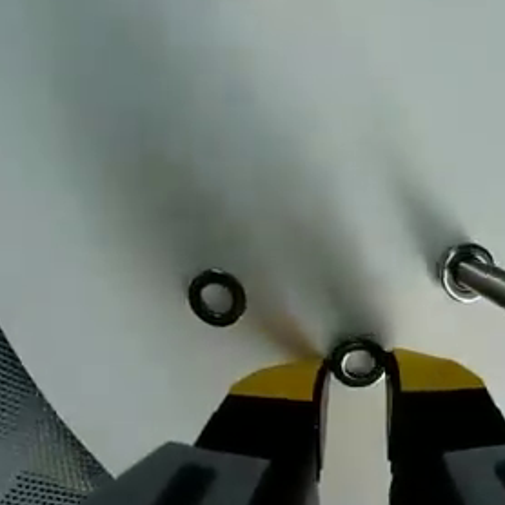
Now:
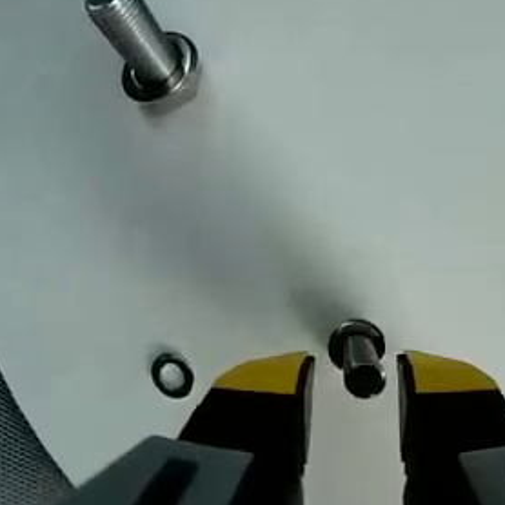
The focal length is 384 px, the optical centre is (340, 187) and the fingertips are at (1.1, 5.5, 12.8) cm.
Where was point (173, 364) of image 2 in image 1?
[219, 284]
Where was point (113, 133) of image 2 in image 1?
out of view
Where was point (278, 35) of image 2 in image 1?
out of view
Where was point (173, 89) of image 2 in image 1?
out of view
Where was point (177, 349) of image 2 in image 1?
[223, 267]
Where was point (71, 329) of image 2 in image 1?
[80, 234]
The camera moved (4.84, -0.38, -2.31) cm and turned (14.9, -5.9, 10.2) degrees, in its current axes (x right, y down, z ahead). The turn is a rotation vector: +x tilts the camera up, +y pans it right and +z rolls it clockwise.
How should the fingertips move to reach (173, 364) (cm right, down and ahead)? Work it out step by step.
Match in image 1: (219, 284)
Lens distortion: too large to triangulate
Estimated depth ≈ 13.2 cm
Right of the camera ≈ -6.7 cm
Down from the camera ≈ 7.1 cm
From the fingertips = (right, down, depth) - fingertips = (-6.7, 7.1, 13.2) - (1.1, 5.5, 12.8) = (-7.8, 1.6, 0.4) cm
Between the fingers? no
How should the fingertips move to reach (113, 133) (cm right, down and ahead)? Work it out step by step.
Match in image 1: out of view, so can't triangulate
Estimated depth ≈ 15.8 cm
Right of the camera ≈ -10.8 cm
Down from the camera ≈ -2.5 cm
From the fingertips = (right, down, depth) - fingertips = (-10.8, -2.5, 15.8) - (1.1, 5.5, 12.8) = (-11.9, -8.0, 3.0) cm
Between the fingers? no
